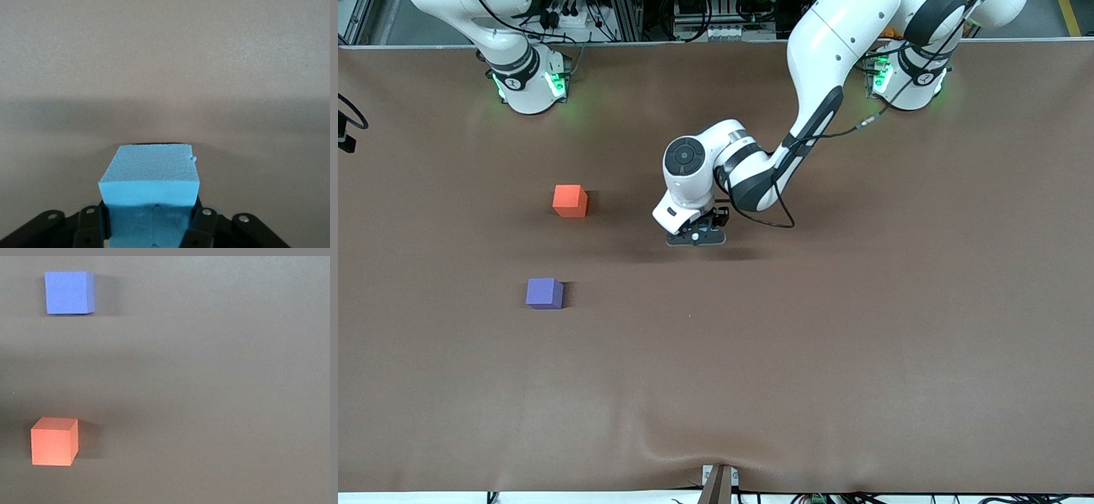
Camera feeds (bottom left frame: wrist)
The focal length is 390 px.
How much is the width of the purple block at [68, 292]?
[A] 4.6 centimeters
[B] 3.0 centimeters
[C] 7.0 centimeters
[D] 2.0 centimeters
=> C
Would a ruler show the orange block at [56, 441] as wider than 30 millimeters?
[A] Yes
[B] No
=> A
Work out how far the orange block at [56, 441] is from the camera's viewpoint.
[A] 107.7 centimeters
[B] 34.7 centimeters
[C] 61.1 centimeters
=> C
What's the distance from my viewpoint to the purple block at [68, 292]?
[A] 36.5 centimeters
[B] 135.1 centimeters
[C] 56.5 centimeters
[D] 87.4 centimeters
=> C
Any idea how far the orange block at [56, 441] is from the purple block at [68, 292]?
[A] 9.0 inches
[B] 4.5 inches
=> A
